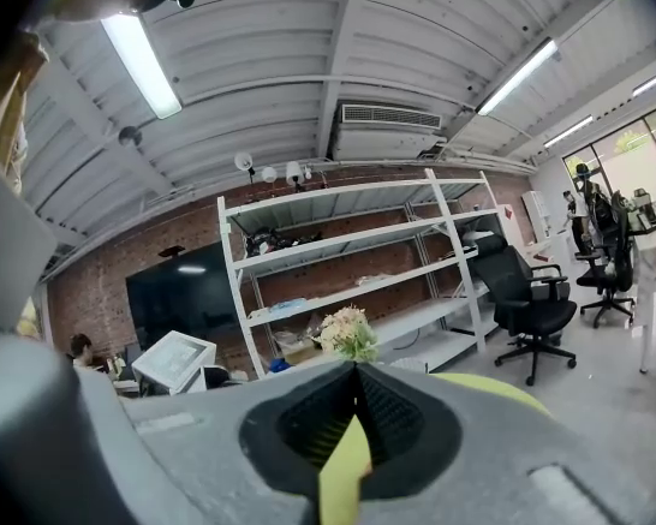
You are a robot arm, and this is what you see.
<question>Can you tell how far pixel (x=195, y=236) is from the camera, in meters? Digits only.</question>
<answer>2.04</answer>
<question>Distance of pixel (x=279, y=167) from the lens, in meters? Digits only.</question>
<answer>2.20</answer>
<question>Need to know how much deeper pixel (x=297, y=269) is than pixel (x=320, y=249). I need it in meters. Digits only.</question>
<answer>0.57</answer>
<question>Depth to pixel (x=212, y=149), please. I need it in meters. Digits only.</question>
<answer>1.88</answer>
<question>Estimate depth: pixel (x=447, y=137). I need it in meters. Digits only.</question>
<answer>2.24</answer>
